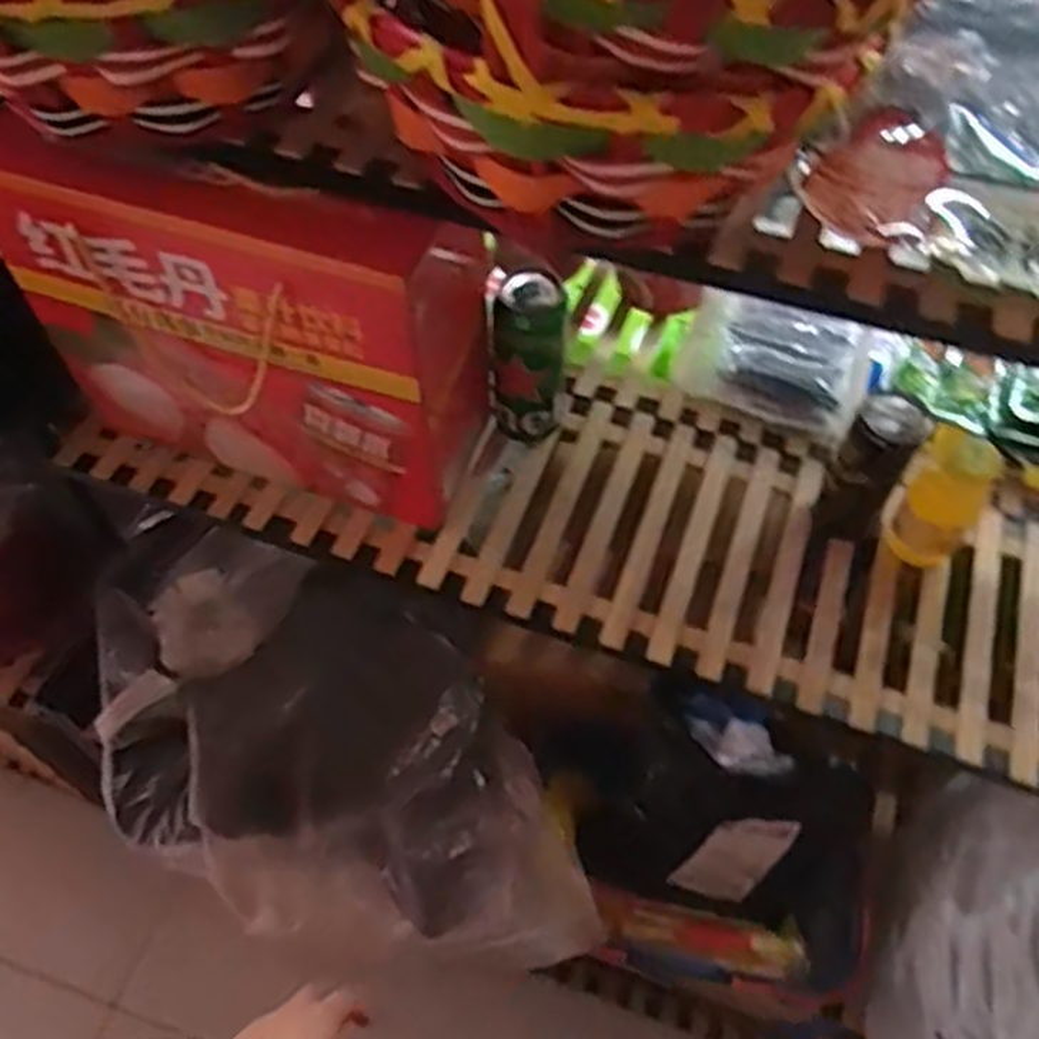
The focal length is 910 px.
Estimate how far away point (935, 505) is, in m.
0.717
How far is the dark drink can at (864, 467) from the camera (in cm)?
75.2
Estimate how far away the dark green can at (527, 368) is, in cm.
79.1
